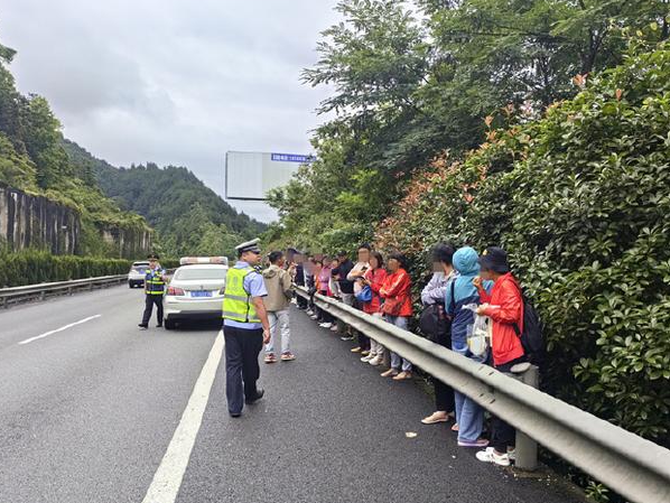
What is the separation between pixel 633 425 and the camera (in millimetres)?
3137

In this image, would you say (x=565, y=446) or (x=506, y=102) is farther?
(x=506, y=102)

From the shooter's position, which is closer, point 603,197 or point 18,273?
point 603,197

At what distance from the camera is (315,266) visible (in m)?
12.5

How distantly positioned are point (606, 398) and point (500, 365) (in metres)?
0.74

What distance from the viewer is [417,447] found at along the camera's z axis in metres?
3.99

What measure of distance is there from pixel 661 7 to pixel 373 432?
28.0 ft

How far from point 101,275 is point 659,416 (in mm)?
34363

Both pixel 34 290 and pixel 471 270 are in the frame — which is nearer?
pixel 471 270

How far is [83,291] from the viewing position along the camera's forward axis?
2586 centimetres

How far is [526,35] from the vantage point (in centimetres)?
979

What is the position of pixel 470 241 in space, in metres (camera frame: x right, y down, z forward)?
(1.65, -0.12, 6.19)

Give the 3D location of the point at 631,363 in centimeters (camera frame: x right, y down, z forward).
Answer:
(178, 67, 303)

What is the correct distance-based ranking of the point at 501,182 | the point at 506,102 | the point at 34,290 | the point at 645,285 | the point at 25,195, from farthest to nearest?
the point at 25,195, the point at 34,290, the point at 506,102, the point at 501,182, the point at 645,285

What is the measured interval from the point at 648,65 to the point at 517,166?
153cm

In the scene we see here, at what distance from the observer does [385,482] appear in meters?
3.35

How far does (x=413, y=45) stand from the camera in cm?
1377

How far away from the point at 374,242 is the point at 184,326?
486cm

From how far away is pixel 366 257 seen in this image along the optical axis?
794 centimetres

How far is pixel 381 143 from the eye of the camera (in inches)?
547

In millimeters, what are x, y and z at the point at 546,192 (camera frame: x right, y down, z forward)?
(2017, -566, 4848)

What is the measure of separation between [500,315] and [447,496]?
1288 mm

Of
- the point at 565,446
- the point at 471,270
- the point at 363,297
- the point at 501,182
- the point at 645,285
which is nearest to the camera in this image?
the point at 565,446
